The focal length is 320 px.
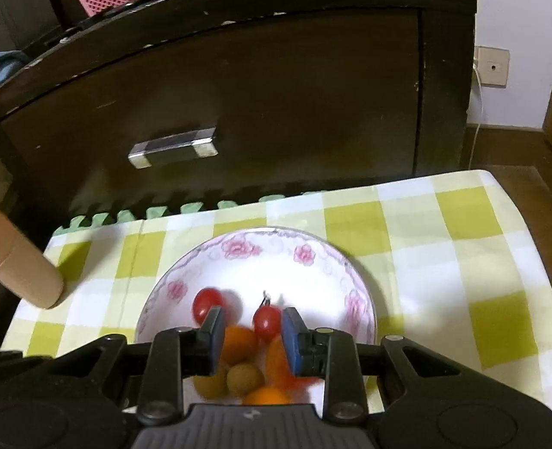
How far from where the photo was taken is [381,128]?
26.4cm

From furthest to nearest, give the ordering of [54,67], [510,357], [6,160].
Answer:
[6,160]
[54,67]
[510,357]

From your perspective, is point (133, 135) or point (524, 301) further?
point (133, 135)

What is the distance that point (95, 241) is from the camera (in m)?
0.351

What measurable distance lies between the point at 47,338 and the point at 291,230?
0.953ft

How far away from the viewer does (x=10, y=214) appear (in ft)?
1.118

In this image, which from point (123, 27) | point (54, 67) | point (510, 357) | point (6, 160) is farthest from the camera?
point (6, 160)

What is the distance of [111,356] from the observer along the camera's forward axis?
0.235ft

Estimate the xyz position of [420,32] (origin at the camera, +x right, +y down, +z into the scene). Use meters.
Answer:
(0.110, -0.144, 0.191)

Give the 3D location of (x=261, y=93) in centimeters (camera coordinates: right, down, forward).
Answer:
(-1.1, -10.8, 25.0)

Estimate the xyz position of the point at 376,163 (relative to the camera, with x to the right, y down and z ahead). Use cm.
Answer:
(9.6, -5.9, 29.3)

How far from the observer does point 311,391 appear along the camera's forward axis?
7.84 inches

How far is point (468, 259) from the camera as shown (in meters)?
0.237

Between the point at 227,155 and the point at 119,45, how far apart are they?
0.147m

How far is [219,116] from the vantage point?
26.9 cm

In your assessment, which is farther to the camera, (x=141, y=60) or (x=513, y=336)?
(x=141, y=60)

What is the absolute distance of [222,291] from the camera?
26.7cm

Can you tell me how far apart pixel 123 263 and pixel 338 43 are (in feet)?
0.980

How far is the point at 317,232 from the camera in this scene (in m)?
0.293

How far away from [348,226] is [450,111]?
14.2 centimetres

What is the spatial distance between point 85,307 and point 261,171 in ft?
0.778

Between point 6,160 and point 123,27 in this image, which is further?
point 6,160

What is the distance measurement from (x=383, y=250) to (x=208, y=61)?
213mm
